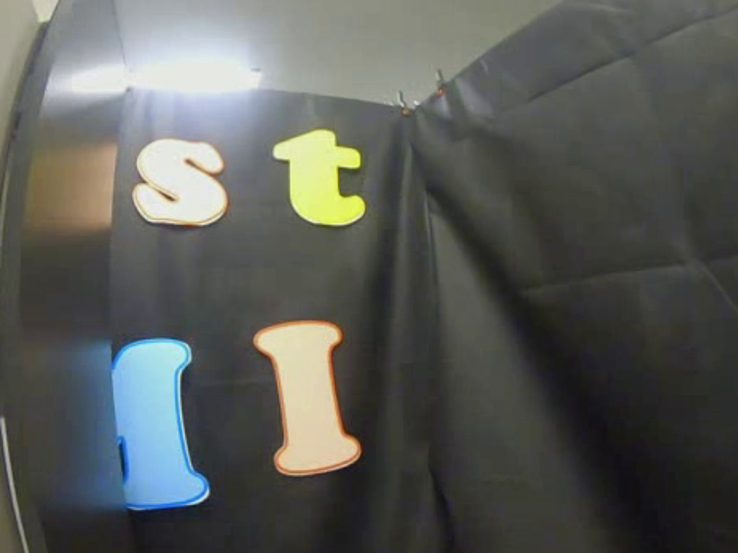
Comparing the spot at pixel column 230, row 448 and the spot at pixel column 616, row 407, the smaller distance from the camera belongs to the spot at pixel column 616, row 407.
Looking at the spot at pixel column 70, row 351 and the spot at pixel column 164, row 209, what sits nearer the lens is the spot at pixel column 70, row 351.
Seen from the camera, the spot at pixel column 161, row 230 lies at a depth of 34.8 in.
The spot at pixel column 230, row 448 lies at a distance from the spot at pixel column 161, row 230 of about 18.4 in.
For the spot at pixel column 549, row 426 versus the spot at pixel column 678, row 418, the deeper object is the spot at pixel column 549, row 426.
